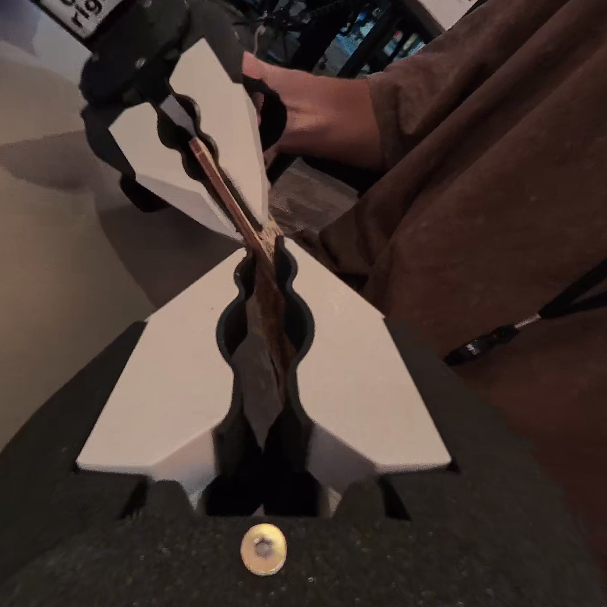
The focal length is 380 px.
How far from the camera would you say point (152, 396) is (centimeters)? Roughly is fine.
It's 7 cm away.
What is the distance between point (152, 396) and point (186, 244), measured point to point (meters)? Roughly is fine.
It comes to 0.19 m.
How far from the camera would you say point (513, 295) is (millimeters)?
Around 272 mm.
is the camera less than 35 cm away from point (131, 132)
yes
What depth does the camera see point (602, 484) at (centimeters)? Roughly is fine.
Roughly 21 cm from the viewpoint.
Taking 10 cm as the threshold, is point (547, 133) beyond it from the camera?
yes
